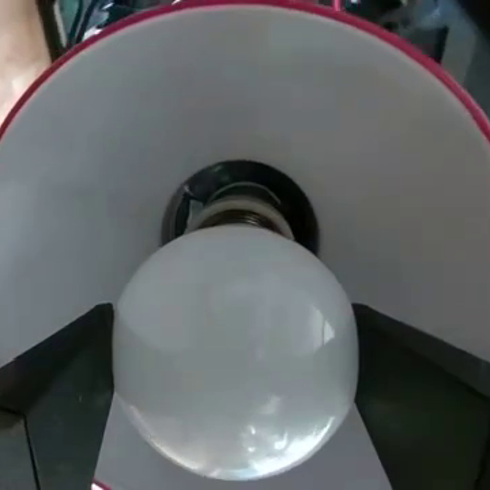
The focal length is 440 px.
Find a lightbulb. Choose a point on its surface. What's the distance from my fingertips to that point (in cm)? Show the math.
Where the fingertips would meet: pixel (230, 321), depth ≈ 10.9 cm
Lightbulb: pixel (233, 350), depth ≈ 8.5 cm
Forward = object depth − fingertip depth = 8.5 − 10.9 = -2.4 cm
Right of the fingertips ≈ -0.2 cm
Down from the fingertips ≈ 0.2 cm
Distance = √(forward² + right² + down²) = √((-2.4)² + (-0.2)² + 0.2²) = 2.4 cm
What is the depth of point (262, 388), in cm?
8.5
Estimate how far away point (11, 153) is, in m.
0.108
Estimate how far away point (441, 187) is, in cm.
10.1
